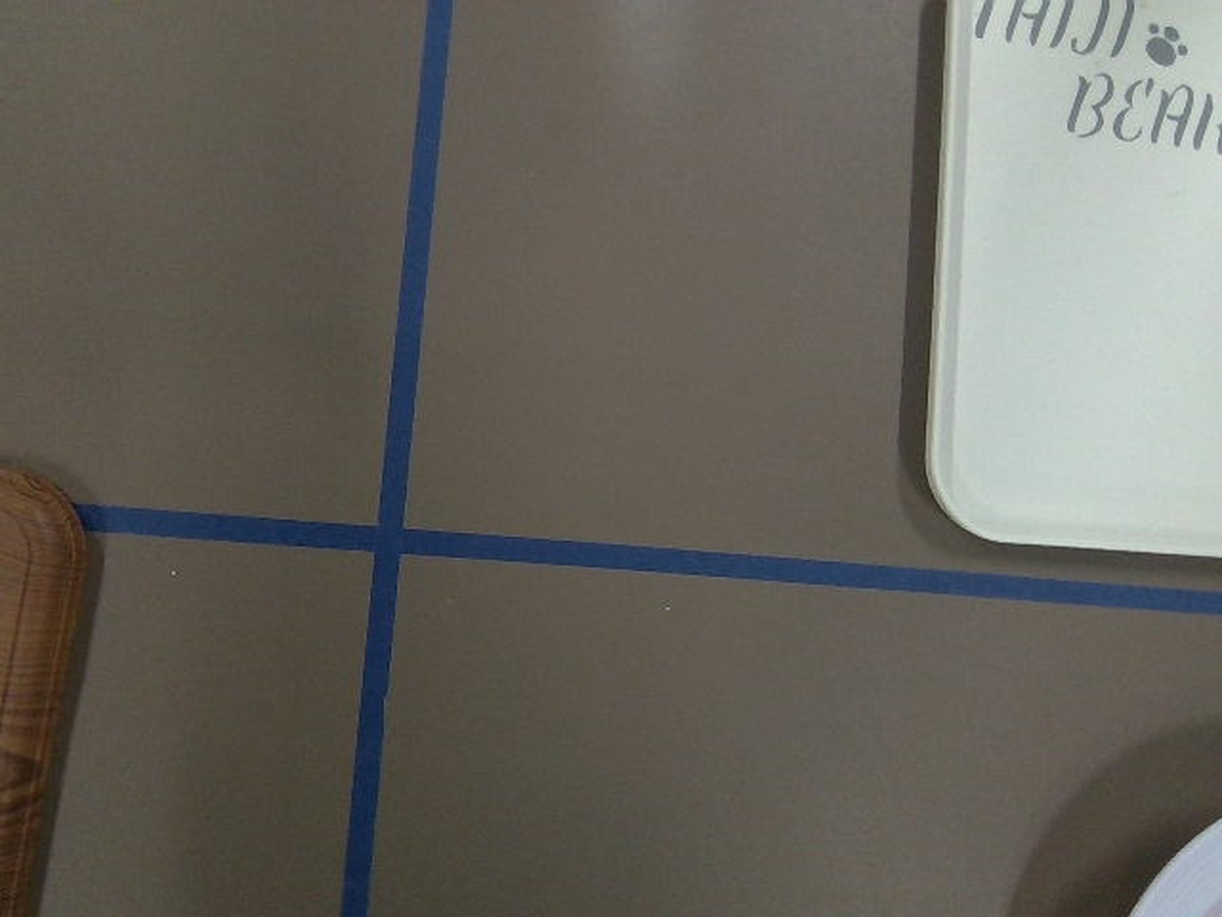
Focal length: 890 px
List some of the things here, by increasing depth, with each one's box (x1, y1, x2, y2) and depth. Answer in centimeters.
- brown wooden tray: [0, 468, 86, 917]; 32.1 cm
- white rectangular tray: [928, 0, 1222, 556]; 38.3 cm

